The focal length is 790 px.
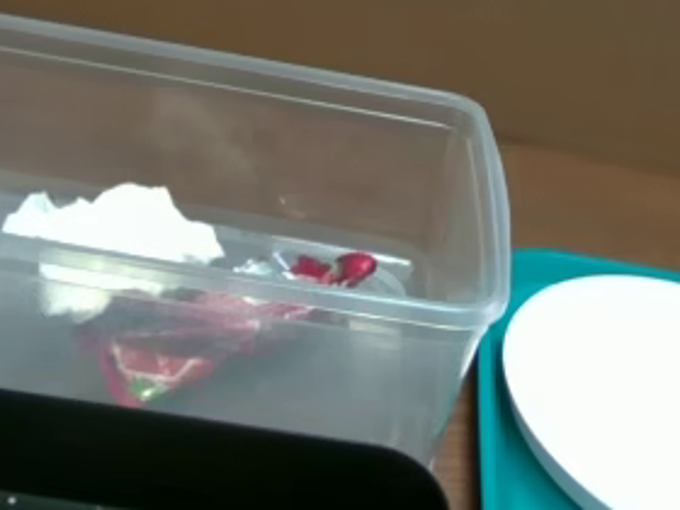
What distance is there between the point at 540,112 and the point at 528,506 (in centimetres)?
36.9

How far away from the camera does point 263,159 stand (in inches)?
16.44

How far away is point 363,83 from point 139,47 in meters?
0.11

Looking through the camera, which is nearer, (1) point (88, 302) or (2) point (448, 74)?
(1) point (88, 302)

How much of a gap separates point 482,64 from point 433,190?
0.717ft

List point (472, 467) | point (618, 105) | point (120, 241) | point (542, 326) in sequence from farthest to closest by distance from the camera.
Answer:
point (618, 105) > point (542, 326) > point (120, 241) > point (472, 467)

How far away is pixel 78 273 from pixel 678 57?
0.49m

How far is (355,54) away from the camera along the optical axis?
0.60 metres

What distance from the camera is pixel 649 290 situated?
1.367ft

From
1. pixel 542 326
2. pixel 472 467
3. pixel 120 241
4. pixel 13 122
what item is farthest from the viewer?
pixel 13 122

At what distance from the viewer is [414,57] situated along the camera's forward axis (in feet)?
1.94

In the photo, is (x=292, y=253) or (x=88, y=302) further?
(x=292, y=253)

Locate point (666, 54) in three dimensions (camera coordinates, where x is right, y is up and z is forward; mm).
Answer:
(243, 149, 569)

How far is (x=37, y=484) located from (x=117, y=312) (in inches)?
2.95

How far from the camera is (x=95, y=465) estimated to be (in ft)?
0.91

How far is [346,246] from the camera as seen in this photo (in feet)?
1.45

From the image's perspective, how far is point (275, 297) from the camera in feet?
0.79

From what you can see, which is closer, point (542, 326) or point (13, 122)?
point (542, 326)

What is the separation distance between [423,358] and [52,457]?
0.13 meters

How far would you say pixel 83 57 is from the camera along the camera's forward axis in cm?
39.6

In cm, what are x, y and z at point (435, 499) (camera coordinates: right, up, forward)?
(3.2, -8.0, 26.2)

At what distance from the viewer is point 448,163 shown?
0.39 meters

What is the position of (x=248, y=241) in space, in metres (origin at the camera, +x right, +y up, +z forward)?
(-0.049, 0.008, 0.432)
